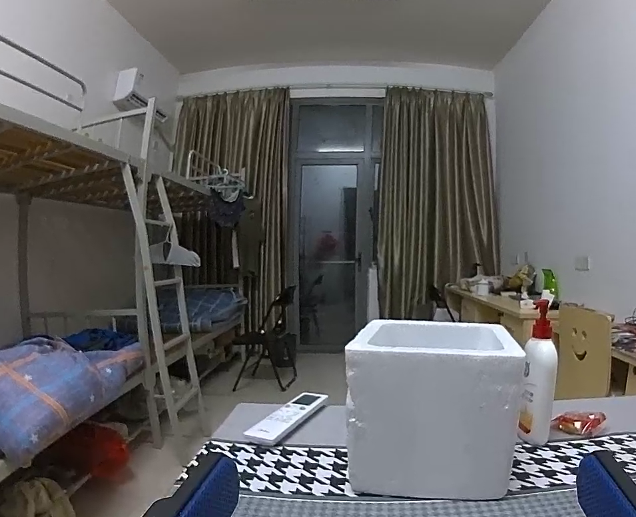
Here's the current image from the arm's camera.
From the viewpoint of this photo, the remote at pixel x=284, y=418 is 56 cm away.
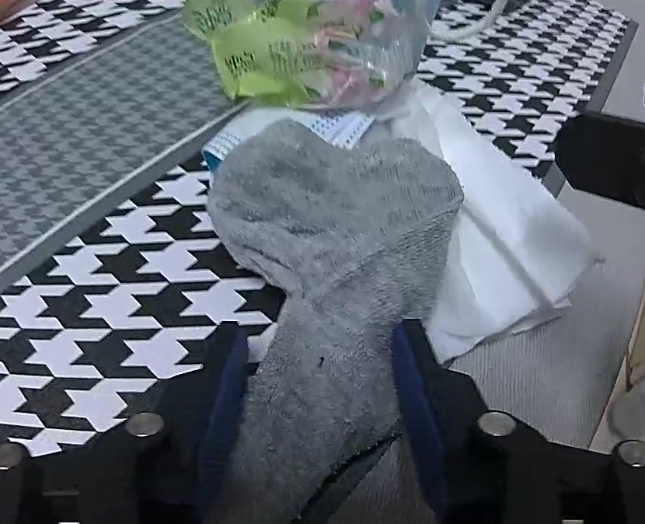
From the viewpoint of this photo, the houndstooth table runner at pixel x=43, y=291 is 14 cm away.
